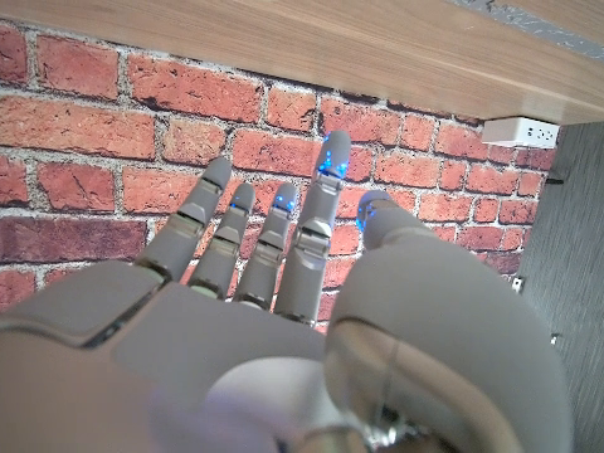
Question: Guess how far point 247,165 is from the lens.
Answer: 17.7 in.

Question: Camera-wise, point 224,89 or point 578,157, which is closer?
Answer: Point 224,89.

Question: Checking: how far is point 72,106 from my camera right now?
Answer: 13.0 in.

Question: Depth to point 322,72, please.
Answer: 16.6 in.

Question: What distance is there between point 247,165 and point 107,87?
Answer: 8.2 in.

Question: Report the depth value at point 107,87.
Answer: 13.6 in.

